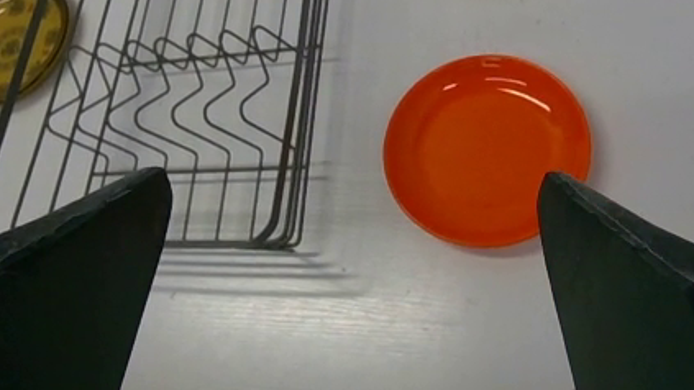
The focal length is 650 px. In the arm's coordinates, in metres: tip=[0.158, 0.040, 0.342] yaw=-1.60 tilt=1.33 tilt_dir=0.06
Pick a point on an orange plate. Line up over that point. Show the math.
Orange plate: at (488, 148)
Going straight down, the gripper lands at: (518, 332)
Gap right in the picture ≈ -0.011 m
Gap up in the picture ≈ 0.132 m
Picture right, in the arm's axes = (cos(yaw), sin(yaw)) = (cos(-1.60), sin(-1.60)) = (-0.029, -1.000)
Picture up, in the arm's axes = (-sin(yaw), cos(yaw)) = (1.000, -0.029)
Move = gap right · picture right + gap up · picture up = -0.011 · (-0.029, -1.000) + 0.132 · (1.000, -0.029) = (0.132, 0.007) m
Target = tip + move = (0.158, 0.040) + (0.132, 0.007) = (0.290, 0.047) m
Length of the move = √(0.132² + 0.007²) = 0.132 m
Already lined up (within 0.02 m)? 0.132 ≥ 0.02, so no
